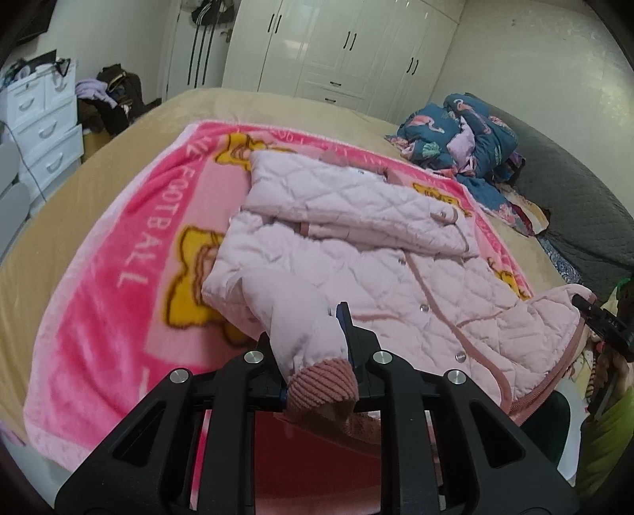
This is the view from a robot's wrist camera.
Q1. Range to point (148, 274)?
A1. 10.2 inches

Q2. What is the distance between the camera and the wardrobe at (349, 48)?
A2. 74.4 inches

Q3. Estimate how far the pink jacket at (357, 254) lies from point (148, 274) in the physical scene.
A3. 11.9 inches

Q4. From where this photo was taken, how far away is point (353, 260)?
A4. 14.1 inches

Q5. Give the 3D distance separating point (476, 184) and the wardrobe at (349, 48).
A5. 82.3 inches

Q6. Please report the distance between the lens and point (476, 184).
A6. 38.0 inches

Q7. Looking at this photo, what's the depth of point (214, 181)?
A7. 17.7 inches

